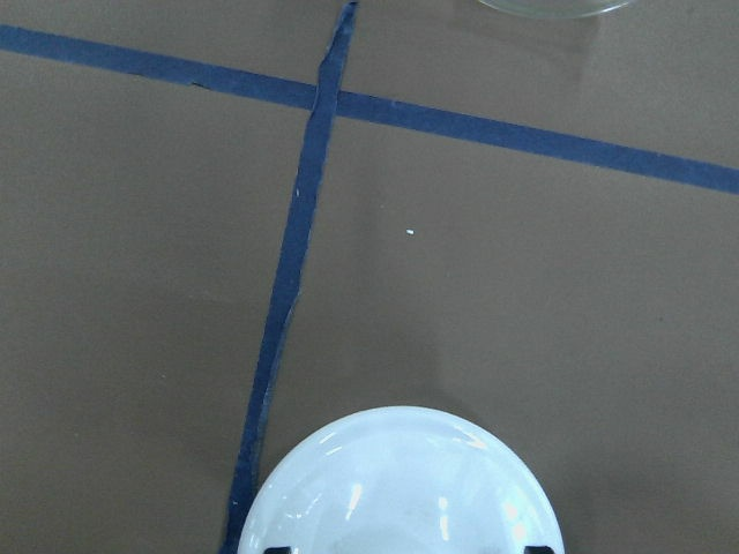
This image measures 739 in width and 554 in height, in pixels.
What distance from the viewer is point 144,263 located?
0.192 m

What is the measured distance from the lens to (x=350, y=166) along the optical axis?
19.7 cm

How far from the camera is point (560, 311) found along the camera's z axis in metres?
0.195

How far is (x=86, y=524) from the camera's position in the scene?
0.184 meters

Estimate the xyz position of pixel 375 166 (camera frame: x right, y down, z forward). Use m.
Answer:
(0.002, -0.042, 0.197)

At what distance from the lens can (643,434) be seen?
0.192 meters

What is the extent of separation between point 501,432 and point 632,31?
159 mm

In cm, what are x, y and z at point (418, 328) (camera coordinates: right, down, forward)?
(1.7, 1.7, 19.2)

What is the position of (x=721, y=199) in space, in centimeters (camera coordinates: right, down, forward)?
(13.1, -3.0, 20.0)

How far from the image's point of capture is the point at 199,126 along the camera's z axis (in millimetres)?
197

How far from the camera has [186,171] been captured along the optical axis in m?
0.195

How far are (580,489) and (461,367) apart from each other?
60 millimetres

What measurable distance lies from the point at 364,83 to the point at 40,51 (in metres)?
0.120

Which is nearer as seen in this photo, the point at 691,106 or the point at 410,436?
the point at 410,436

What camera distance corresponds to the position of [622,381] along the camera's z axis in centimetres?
19.3

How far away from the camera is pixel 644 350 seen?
0.637 feet

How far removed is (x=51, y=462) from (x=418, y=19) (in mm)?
207

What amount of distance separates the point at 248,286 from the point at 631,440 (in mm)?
147

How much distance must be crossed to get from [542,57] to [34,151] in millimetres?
191

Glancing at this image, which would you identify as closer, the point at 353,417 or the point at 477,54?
the point at 353,417
